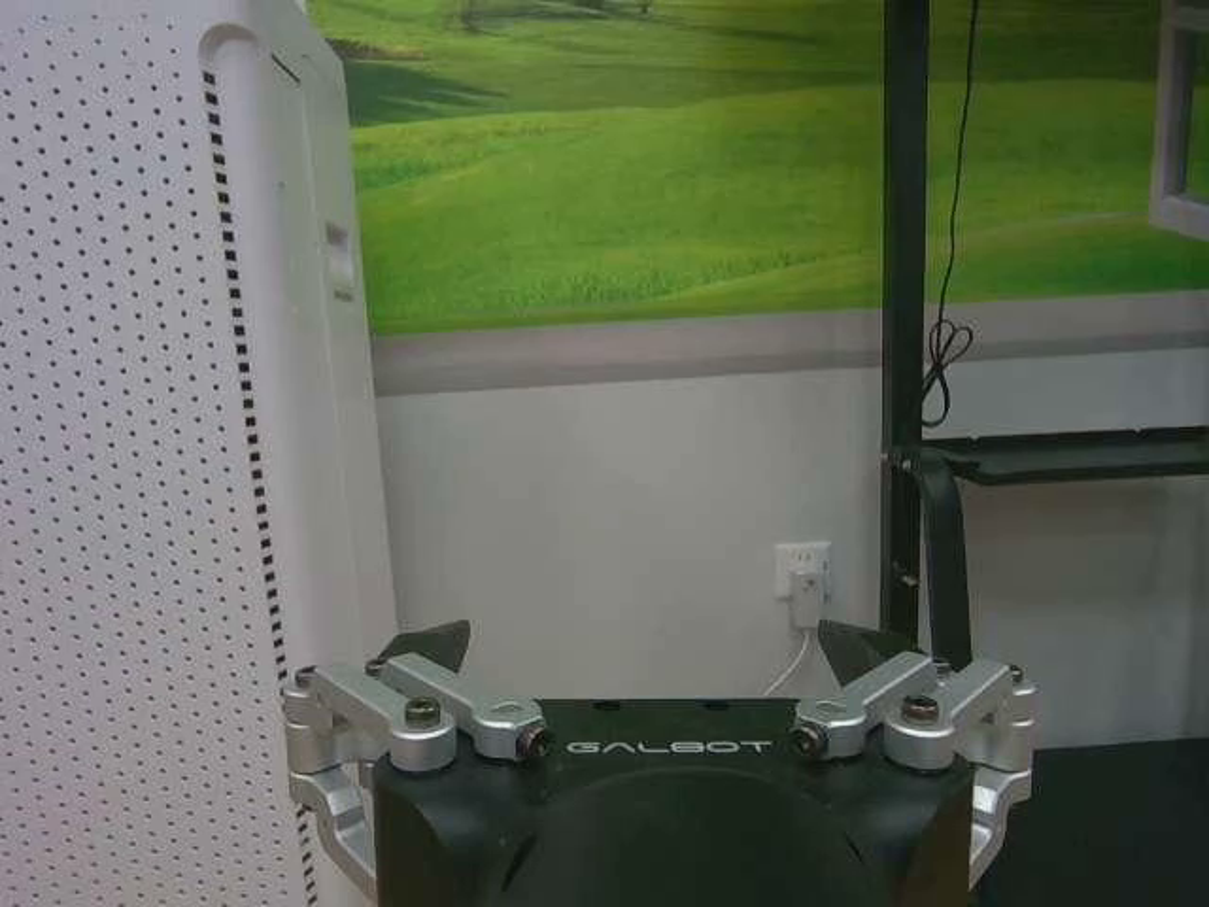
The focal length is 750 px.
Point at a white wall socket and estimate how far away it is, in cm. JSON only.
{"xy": [796, 556], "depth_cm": 112.8}
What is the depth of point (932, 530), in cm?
87.8
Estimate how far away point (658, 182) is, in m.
1.037
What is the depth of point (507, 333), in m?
1.062
